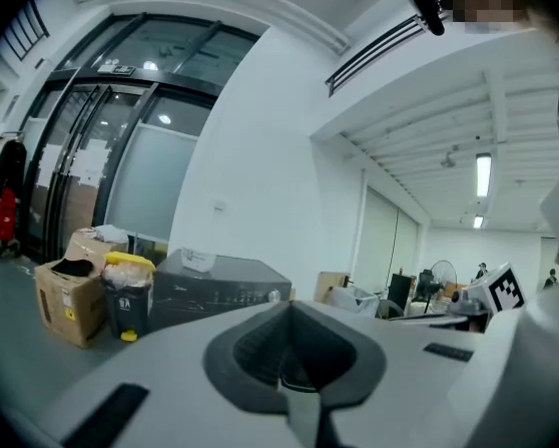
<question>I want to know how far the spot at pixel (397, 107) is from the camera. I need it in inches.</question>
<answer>around 44 in</answer>
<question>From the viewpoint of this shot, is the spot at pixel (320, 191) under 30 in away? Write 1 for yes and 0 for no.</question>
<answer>0</answer>
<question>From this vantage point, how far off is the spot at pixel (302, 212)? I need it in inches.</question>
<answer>around 68 in</answer>
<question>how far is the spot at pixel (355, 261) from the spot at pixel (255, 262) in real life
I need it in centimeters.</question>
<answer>around 170 cm</answer>
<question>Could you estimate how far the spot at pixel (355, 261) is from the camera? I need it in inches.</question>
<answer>around 82 in</answer>
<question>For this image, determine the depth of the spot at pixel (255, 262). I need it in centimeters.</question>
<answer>around 104 cm</answer>
